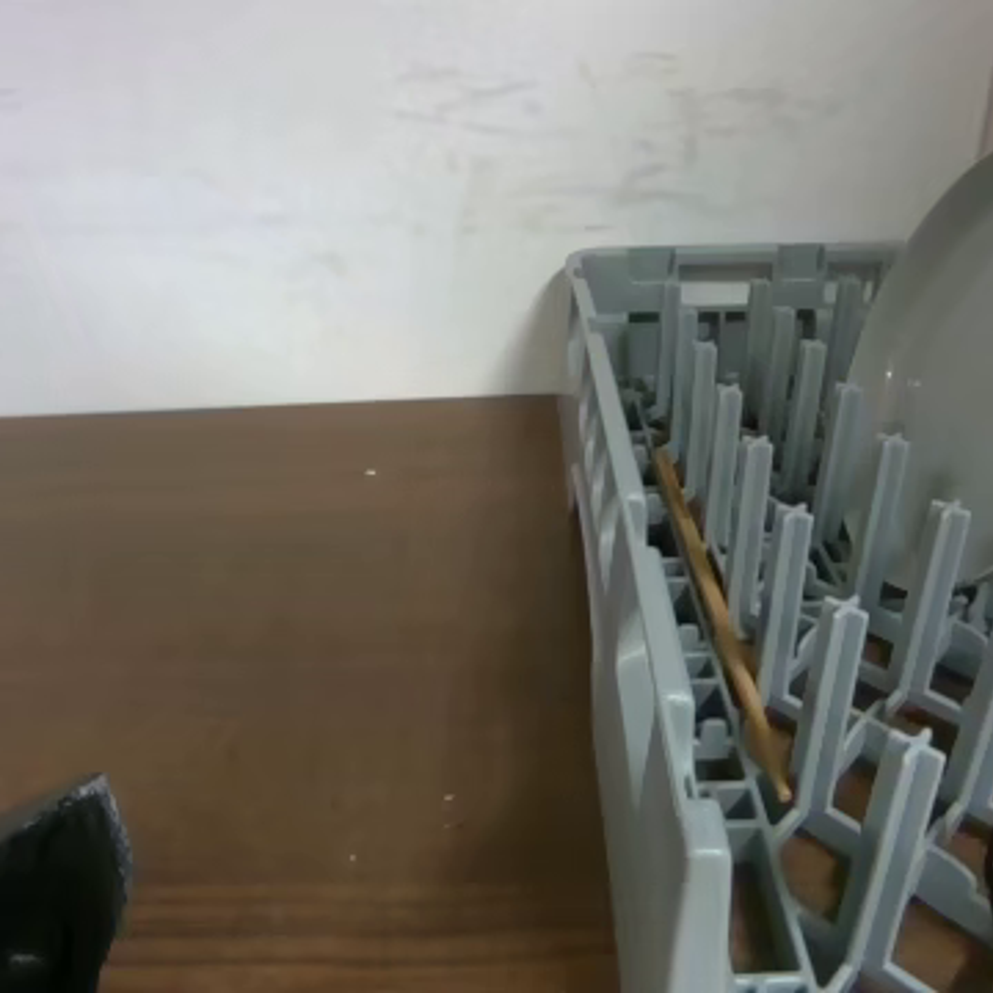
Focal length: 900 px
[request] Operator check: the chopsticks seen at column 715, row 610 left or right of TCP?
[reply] Right, no doubt.
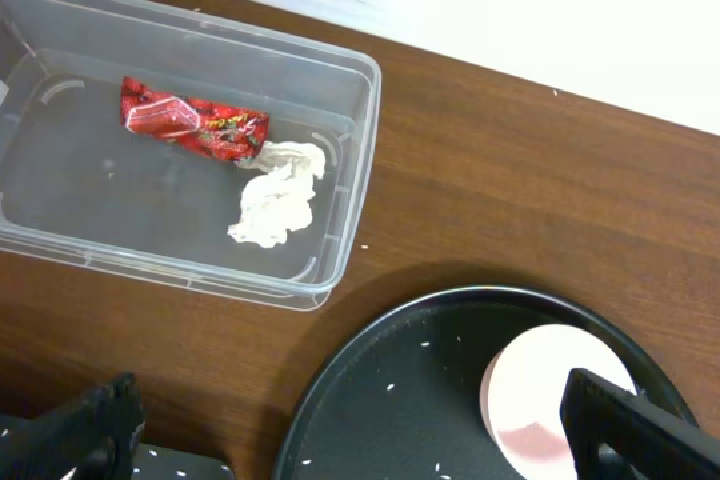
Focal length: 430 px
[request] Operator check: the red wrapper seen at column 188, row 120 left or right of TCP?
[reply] Left, no doubt.
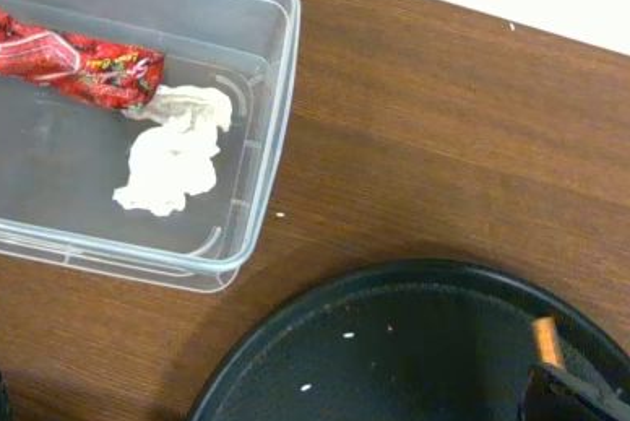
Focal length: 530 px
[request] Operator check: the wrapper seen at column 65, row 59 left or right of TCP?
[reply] Left, no doubt.
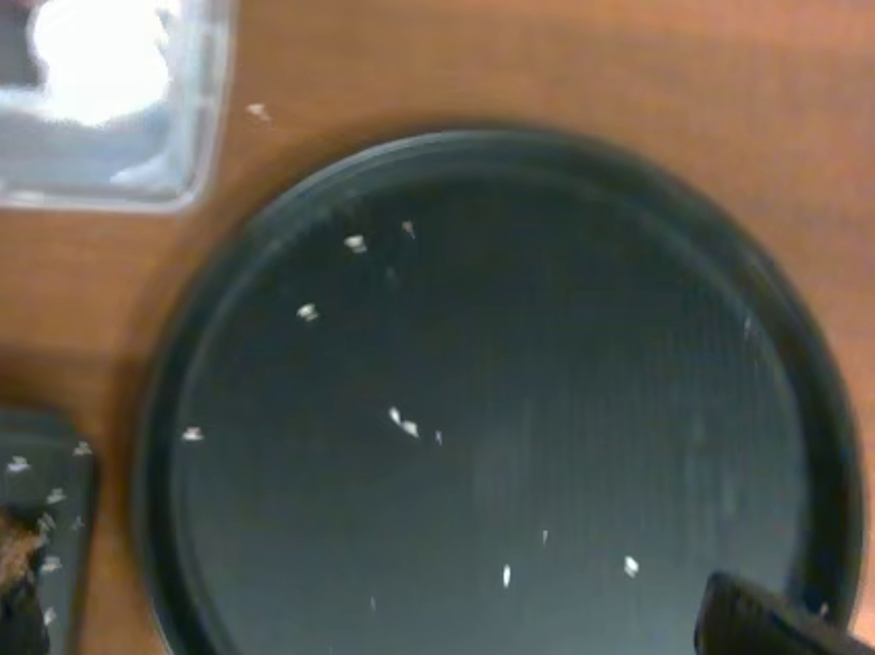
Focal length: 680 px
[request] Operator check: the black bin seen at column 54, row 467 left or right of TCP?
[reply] Left, no doubt.
